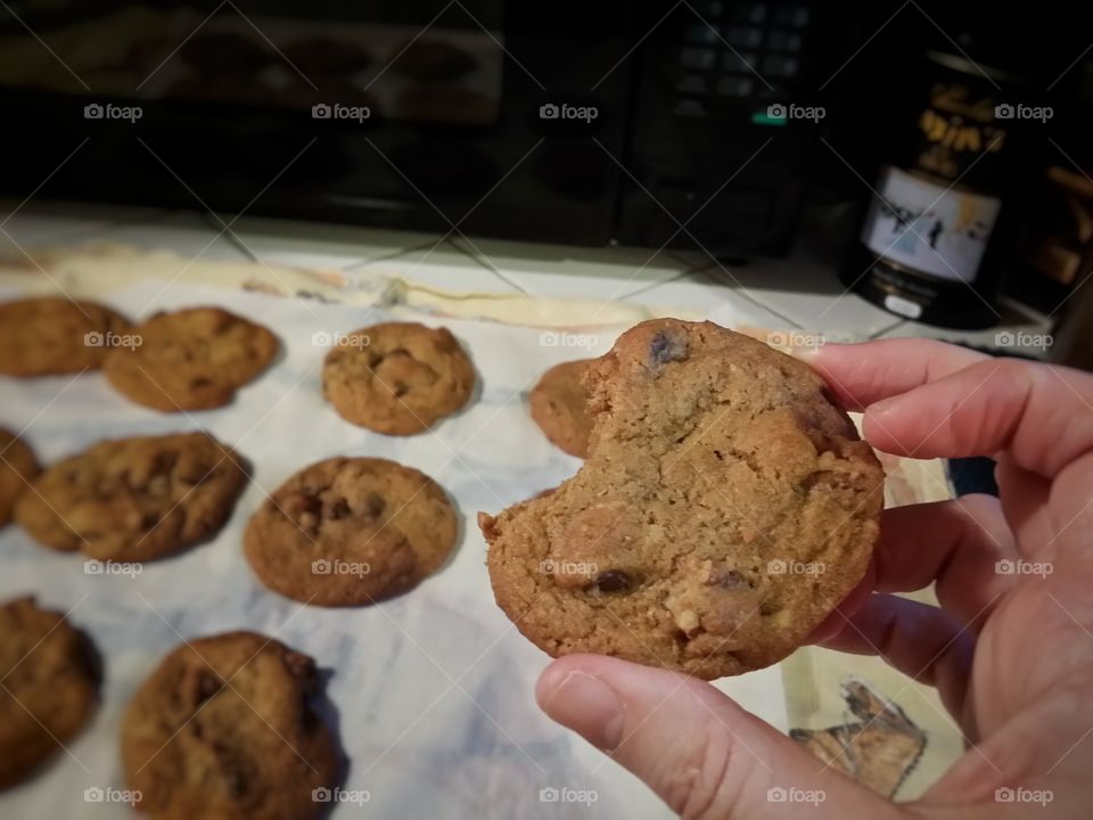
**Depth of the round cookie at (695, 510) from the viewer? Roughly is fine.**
21 cm

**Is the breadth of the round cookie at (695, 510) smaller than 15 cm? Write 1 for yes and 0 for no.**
1

